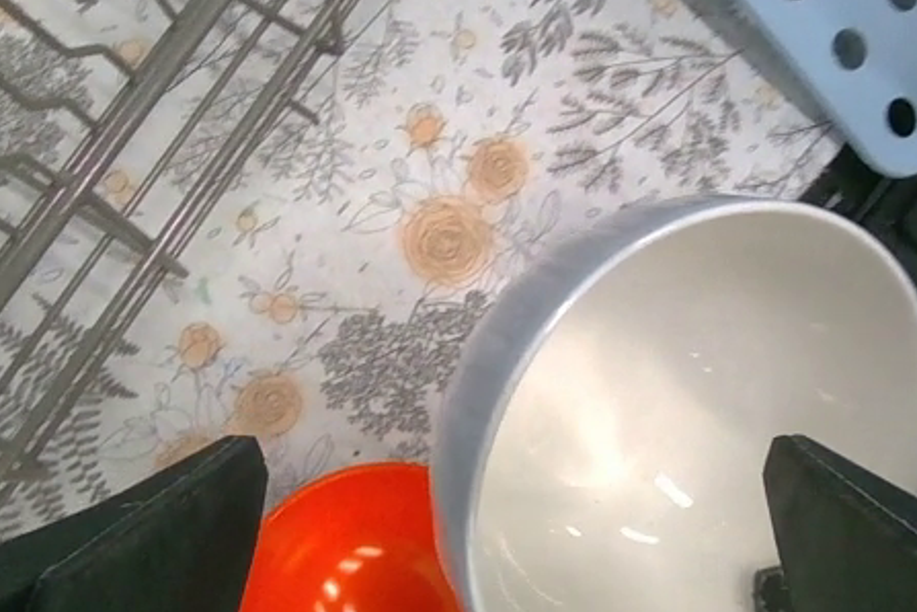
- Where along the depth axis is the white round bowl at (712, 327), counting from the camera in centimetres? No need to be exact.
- Approximately 21 cm.
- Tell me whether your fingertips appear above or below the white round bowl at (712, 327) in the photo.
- In the photo, the fingertips are below the white round bowl at (712, 327).
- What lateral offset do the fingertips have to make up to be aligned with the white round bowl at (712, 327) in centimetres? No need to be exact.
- It's 5 cm to the right.
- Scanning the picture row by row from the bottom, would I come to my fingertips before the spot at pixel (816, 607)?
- No.
